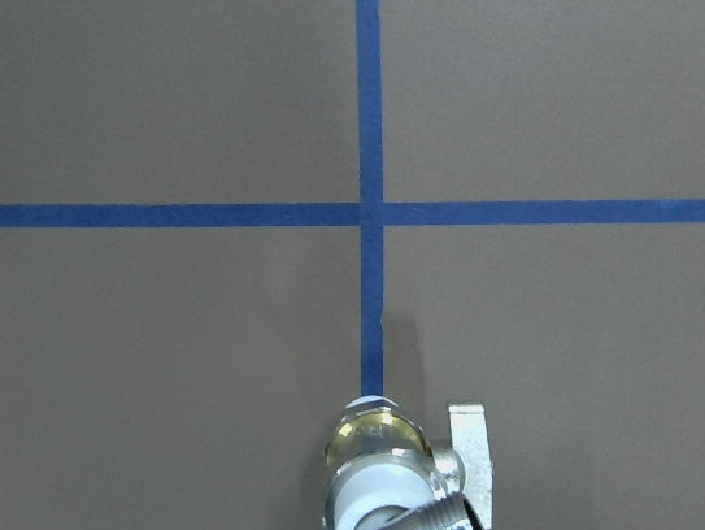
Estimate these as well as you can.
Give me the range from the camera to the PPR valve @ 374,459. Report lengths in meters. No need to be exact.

0.19 meters

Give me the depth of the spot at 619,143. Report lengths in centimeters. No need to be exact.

26 centimeters

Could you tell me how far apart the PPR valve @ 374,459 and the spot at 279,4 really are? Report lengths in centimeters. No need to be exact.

19 centimeters

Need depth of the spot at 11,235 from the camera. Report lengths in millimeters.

259 millimeters

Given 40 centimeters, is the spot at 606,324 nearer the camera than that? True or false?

true

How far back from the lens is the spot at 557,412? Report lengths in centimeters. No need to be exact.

27 centimeters

